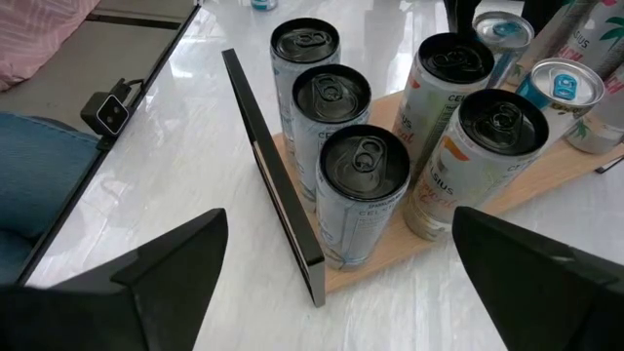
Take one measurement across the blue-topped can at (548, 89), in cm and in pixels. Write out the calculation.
Physical size ~ 5.2 cm
Opposite edges: (531, 71), (577, 120)
Size in the image = sqrt((577 - 531)**2 + (120 - 71)**2) = 67 px
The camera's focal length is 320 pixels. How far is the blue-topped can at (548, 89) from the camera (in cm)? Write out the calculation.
Distance from the camera = focal length * physical size / size in the image = 320 * 5.2 / 67 = 24.8 cm
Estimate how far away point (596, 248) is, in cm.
35.7
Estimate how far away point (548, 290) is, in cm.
7.2
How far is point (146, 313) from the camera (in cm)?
6.2
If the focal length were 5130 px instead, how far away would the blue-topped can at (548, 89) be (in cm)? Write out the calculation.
Distance from the camera = focal length * physical size / size in the image = 5130 * 5.2 / 67 = 398.1 cm
